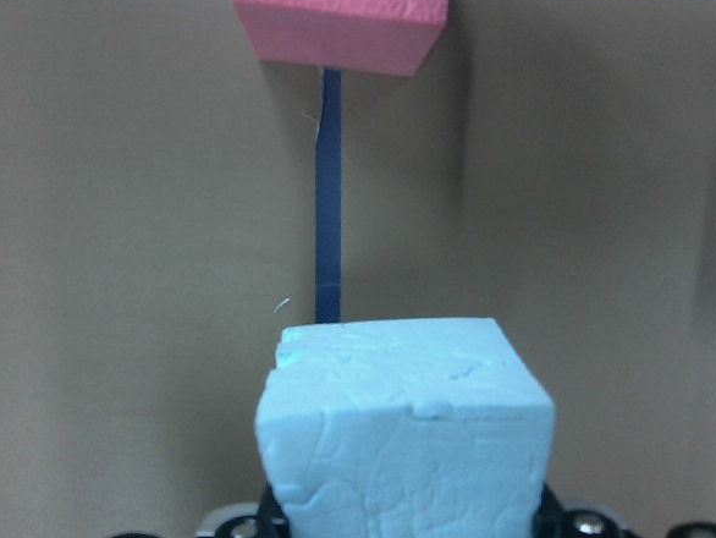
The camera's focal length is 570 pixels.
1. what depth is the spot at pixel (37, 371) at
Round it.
Approximately 22 centimetres.
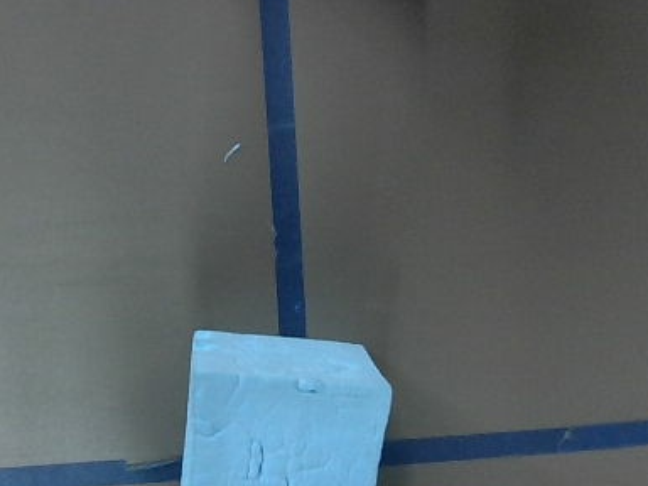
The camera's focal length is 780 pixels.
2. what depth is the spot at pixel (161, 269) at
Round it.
Approximately 27 centimetres.
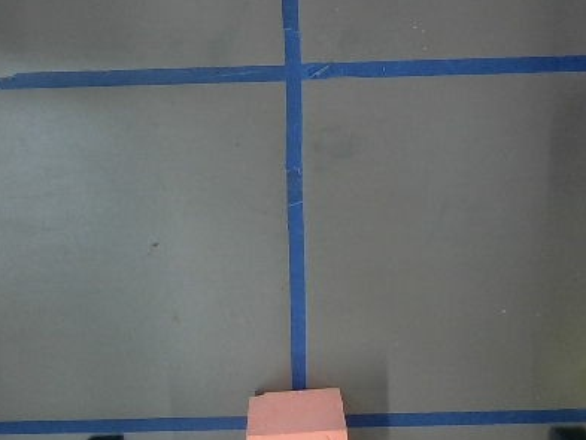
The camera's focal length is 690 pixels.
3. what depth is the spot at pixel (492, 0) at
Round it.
Approximately 42 centimetres.
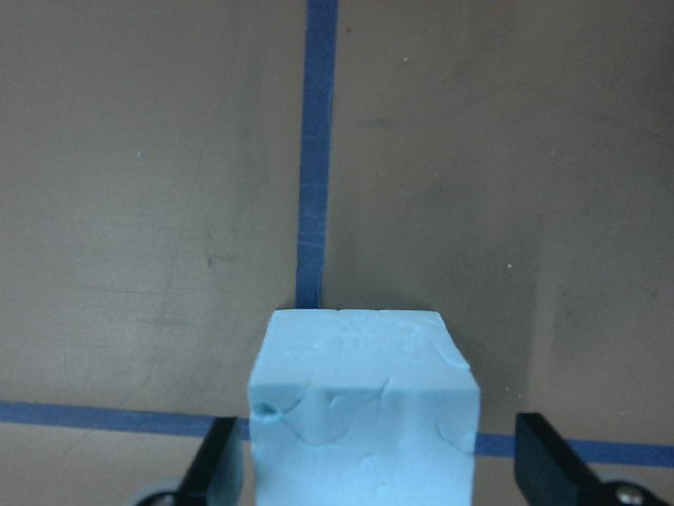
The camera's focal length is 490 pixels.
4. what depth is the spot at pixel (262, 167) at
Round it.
Approximately 17 centimetres.
